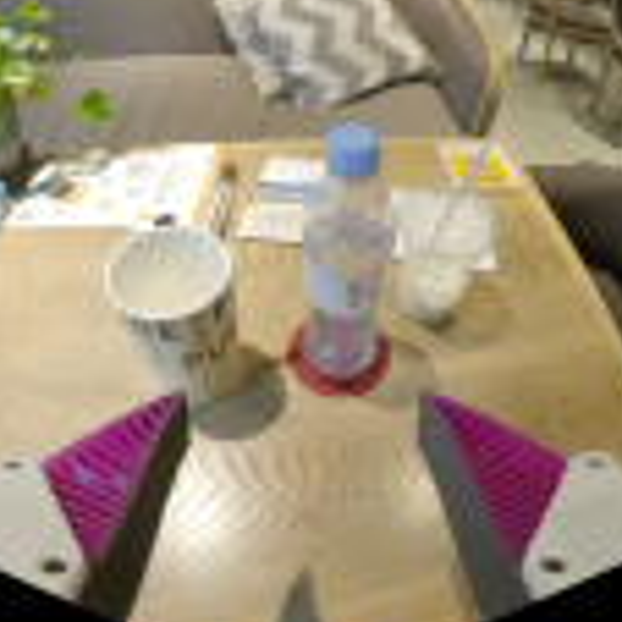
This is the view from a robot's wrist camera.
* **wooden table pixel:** (19, 377)
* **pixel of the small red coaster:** (344, 382)
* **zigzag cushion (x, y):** (322, 30)
